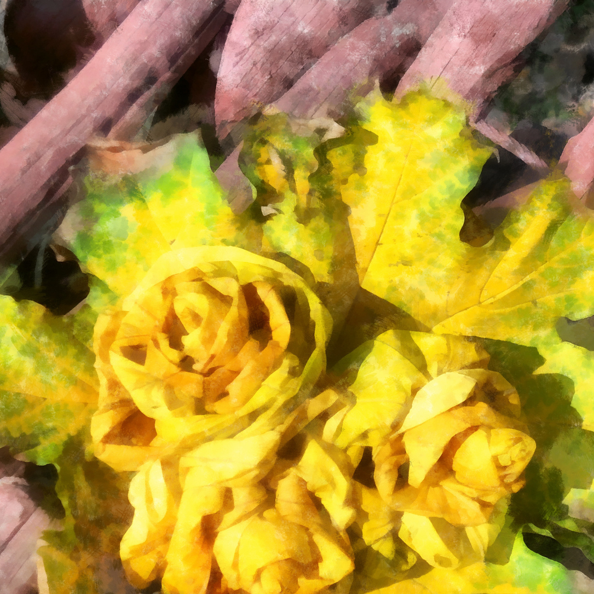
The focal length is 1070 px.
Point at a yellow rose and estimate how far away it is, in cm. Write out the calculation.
Pixel: (432, 444)
Edges: (413, 333), (456, 565)
Span in the image = √((456 − 413)² + (565 − 333)²) = 236 px
Actual span ≈ 7.1 cm
Depth = focal length × actual span / span in the image = 1070 × 7.1 / 236 = 32.2 cm
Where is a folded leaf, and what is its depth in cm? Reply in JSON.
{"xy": [83, 549], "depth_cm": 35.0}
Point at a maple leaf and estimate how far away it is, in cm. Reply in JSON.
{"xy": [455, 269], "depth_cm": 35.4}
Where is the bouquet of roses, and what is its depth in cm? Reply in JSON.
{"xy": [333, 403], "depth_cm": 32.4}
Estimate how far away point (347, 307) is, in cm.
35.5
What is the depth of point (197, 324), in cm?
30.9
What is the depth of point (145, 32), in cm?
42.9
